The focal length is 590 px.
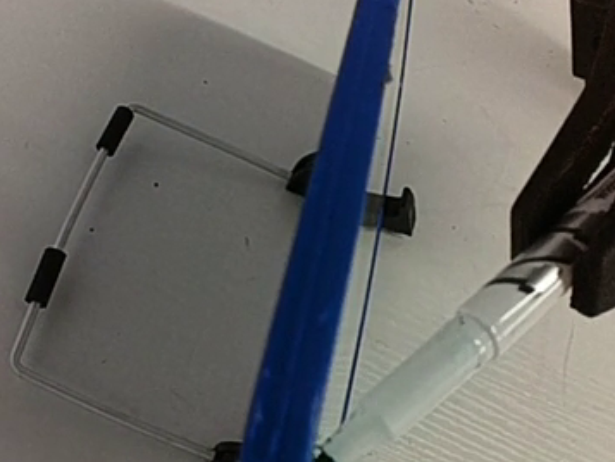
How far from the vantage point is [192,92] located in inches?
13.34

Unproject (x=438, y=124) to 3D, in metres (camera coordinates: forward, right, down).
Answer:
(0.391, 0.090, -0.073)

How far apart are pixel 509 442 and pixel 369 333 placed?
0.326 feet

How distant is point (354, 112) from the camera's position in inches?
2.47

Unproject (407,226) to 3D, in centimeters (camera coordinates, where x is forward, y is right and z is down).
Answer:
(32.9, 5.6, -0.3)

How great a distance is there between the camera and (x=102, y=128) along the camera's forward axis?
1.008ft

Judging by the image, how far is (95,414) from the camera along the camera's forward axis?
0.236m

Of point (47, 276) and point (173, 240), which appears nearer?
point (47, 276)

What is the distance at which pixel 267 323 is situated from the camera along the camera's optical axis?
0.930 ft

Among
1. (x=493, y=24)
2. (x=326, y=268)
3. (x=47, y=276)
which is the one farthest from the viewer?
(x=493, y=24)

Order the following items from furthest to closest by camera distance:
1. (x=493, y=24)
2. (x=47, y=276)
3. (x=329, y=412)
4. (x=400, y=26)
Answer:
(x=493, y=24)
(x=400, y=26)
(x=329, y=412)
(x=47, y=276)

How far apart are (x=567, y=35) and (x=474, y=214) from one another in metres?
0.291

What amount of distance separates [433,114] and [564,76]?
7.03 inches

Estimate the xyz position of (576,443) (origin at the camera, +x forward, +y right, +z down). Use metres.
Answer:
(0.305, 0.159, 0.123)

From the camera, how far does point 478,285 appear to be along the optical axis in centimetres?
33.5

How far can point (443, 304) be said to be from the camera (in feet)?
1.055

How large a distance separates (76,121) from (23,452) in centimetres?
17.8

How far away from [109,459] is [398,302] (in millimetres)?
169

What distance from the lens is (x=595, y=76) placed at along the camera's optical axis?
3.81 inches

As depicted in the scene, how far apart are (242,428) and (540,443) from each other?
169 millimetres

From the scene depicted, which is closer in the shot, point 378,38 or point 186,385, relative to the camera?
point 378,38

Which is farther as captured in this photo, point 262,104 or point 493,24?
point 493,24

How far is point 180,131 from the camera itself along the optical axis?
32.2 cm
